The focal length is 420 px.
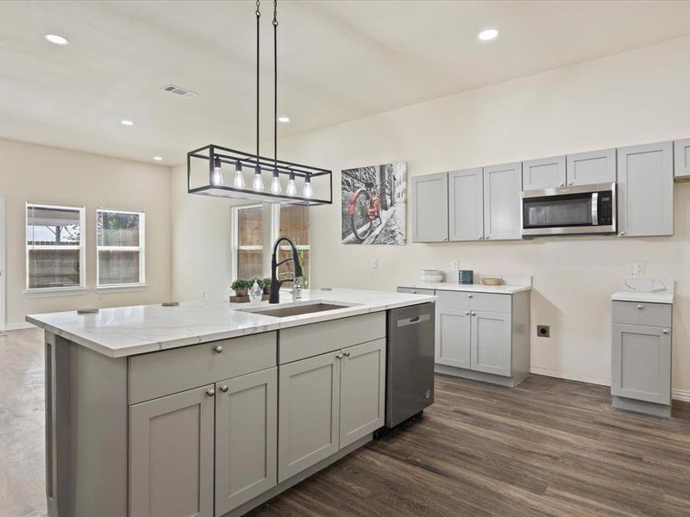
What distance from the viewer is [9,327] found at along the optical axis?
661 cm

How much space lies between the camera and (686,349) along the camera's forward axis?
3.50 m

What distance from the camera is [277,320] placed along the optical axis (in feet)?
6.78

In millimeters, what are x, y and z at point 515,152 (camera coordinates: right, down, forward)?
(1745, -1090, 4303)

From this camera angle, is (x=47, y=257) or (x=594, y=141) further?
(x=47, y=257)

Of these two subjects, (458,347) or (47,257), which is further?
(47,257)

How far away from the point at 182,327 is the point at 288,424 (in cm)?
73

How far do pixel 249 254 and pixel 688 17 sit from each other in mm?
6179

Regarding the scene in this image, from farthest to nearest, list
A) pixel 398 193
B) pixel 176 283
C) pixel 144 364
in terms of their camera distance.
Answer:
pixel 176 283, pixel 398 193, pixel 144 364

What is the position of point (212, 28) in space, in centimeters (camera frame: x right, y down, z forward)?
(-104, -181, 332)

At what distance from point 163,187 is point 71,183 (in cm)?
167

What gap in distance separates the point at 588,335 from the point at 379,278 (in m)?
2.39

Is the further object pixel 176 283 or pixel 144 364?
pixel 176 283

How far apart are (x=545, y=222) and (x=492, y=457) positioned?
2272 mm

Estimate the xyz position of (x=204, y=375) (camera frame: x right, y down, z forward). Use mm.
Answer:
(-581, 485, 1751)

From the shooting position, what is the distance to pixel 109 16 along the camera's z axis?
3174 mm

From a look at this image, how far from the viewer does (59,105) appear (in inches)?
198

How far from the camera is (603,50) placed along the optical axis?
12.1 ft

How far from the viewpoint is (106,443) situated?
63.3 inches

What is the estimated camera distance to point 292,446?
215 cm

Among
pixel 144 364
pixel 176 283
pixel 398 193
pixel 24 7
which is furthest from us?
pixel 176 283

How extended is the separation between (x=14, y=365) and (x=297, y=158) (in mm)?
4288

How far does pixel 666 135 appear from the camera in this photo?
11.6 feet
